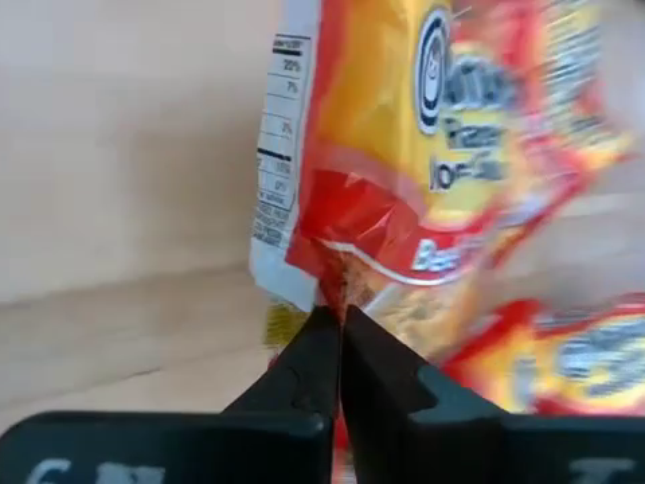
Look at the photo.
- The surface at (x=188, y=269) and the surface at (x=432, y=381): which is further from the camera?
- the surface at (x=188, y=269)
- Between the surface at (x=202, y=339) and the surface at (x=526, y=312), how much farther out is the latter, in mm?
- roughly 96 millimeters
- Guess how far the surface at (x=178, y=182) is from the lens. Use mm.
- roughly 143 millimeters
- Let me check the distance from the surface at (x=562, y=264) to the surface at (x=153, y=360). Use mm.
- roughly 279 millimeters
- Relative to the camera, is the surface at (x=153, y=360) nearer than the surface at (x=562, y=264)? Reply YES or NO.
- YES
